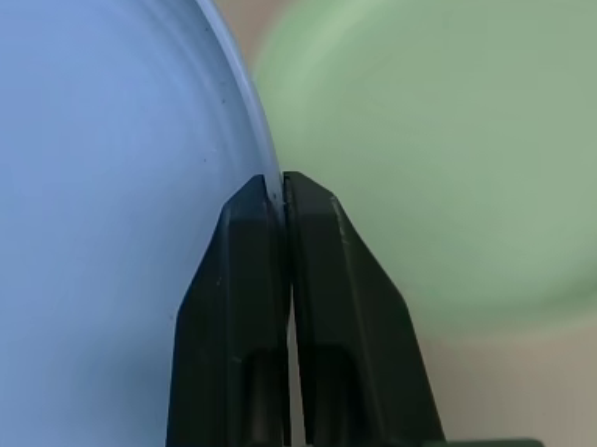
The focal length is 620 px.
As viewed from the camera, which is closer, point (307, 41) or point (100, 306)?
point (100, 306)

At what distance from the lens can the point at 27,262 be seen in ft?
0.533

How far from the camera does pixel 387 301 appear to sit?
9.4 cm

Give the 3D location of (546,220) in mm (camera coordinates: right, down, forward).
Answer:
(91, -2, 238)

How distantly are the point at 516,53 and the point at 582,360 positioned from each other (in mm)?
123

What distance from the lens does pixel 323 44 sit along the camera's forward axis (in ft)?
0.962

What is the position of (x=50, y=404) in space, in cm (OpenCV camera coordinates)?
(-6.8, 5.0, 16.7)

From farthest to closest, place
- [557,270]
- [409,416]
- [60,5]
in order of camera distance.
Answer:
[557,270], [60,5], [409,416]

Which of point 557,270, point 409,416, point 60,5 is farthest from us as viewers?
point 557,270

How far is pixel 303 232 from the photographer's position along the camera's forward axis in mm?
104

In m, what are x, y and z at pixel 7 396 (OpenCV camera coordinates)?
(-0.083, 0.049, 0.172)

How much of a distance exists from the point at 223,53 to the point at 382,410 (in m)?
0.081

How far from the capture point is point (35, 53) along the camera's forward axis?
0.482ft

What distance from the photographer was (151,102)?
0.456 feet

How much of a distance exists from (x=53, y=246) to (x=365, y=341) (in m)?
0.104

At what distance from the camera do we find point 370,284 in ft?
0.315

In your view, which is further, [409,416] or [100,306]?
[100,306]

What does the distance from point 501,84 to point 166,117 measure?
17.0cm

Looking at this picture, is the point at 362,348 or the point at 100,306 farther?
the point at 100,306

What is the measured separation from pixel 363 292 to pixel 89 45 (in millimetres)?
92

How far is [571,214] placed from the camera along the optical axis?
23.6 cm

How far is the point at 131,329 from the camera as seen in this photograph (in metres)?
0.154

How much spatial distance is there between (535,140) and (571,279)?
2.15 inches
